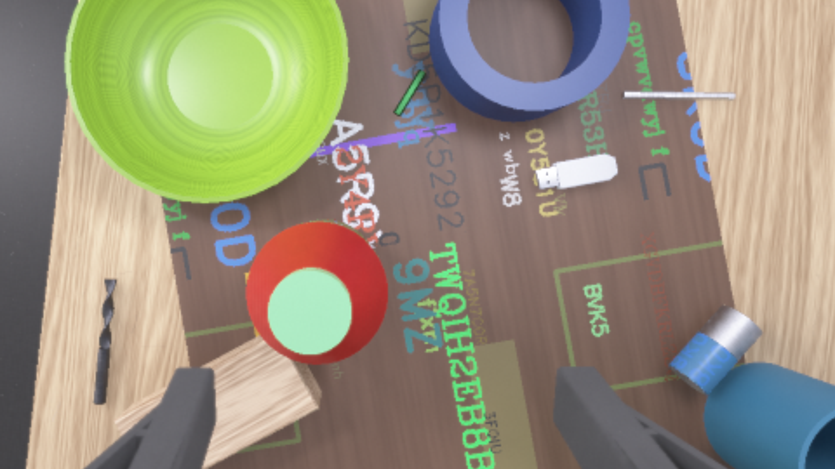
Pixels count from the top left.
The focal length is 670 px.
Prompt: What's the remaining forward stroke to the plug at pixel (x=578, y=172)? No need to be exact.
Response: It's 30 cm.

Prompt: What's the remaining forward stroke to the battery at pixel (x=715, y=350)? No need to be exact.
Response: It's 25 cm.

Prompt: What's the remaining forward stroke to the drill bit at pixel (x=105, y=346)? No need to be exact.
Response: It's 28 cm.

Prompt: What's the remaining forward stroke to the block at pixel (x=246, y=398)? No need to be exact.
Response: It's 24 cm.

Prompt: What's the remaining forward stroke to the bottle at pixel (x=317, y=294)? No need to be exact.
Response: It's 11 cm.

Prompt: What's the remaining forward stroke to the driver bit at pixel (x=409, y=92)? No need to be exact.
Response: It's 31 cm.

